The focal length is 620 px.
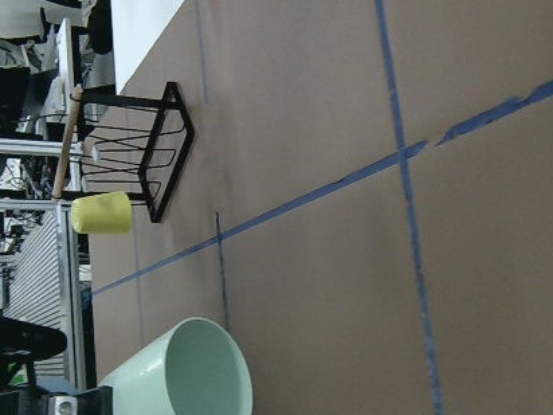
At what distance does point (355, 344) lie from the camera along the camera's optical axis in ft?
2.03

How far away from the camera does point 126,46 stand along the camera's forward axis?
1634 millimetres

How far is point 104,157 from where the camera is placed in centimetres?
143.4

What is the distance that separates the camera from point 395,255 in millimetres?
568

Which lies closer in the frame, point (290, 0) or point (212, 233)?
point (290, 0)

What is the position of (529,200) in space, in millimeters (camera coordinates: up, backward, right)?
(4, -447, 178)

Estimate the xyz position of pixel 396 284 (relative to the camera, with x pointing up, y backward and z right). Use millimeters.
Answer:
(-70, -567, 109)

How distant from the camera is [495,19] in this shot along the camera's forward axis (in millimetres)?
478

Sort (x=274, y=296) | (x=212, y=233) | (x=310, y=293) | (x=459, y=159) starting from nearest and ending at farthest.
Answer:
(x=459, y=159) < (x=310, y=293) < (x=274, y=296) < (x=212, y=233)

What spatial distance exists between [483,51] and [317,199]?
249mm

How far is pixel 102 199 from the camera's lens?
40.49 inches

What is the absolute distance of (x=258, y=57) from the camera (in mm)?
798

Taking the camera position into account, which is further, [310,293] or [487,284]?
[310,293]

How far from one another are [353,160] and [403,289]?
0.14 m

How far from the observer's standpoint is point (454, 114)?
1.676 feet

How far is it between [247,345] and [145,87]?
0.59 metres

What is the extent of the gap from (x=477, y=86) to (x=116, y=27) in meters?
1.43

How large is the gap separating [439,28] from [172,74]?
2.062ft

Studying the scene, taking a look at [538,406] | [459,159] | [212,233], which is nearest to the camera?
[538,406]

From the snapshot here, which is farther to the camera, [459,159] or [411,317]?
[411,317]

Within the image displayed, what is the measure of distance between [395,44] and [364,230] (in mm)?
173

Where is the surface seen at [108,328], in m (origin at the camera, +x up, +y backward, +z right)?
(-0.286, -1.440, -0.399)

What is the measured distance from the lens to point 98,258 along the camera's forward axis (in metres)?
1.51
